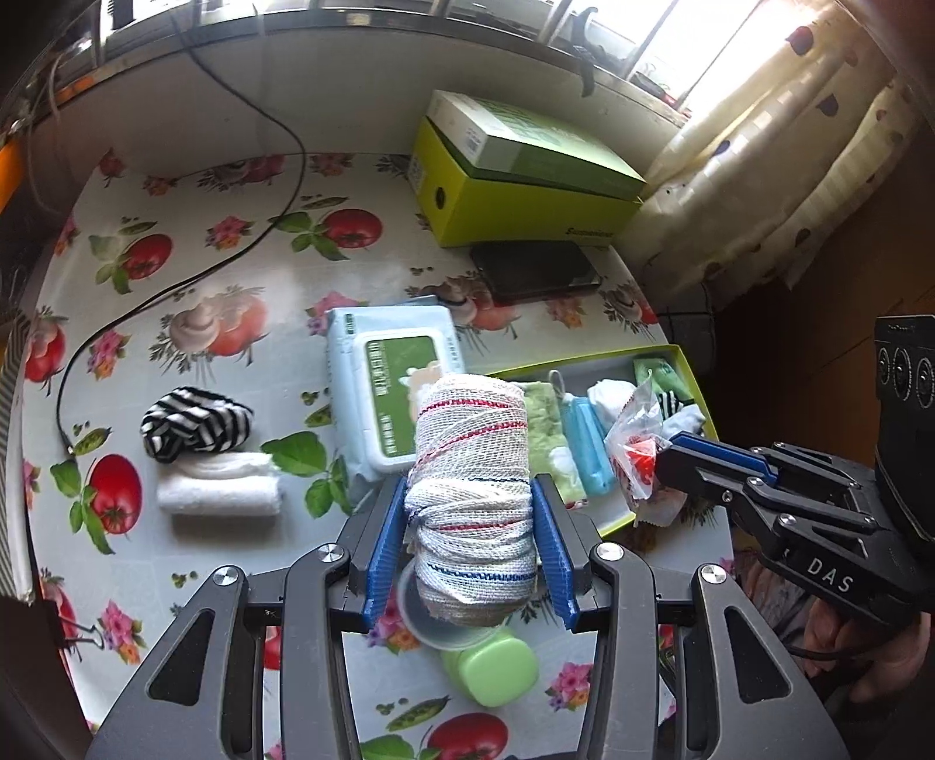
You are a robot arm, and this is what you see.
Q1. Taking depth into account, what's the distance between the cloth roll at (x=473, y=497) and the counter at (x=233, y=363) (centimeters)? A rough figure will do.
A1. 26 cm

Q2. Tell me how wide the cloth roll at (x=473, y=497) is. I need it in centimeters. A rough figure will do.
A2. 4 cm

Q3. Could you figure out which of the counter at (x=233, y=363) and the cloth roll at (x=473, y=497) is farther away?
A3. The counter

